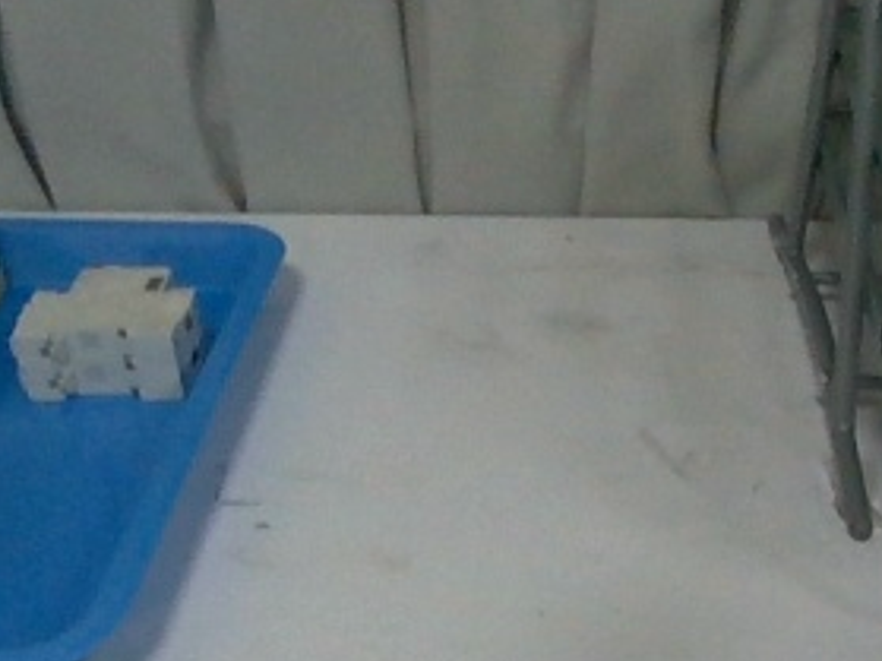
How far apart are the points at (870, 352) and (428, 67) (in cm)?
30.3
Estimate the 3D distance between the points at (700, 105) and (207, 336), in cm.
30.1
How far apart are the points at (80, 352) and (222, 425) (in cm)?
9.8
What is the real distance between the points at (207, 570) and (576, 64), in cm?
35.1
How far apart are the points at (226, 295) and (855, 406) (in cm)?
30.8
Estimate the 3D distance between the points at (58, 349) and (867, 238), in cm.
36.6
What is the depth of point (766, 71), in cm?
67.5
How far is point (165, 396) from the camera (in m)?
0.579
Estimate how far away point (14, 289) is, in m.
0.652
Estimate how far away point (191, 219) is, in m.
0.748
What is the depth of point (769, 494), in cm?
53.6
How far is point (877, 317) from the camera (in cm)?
51.3
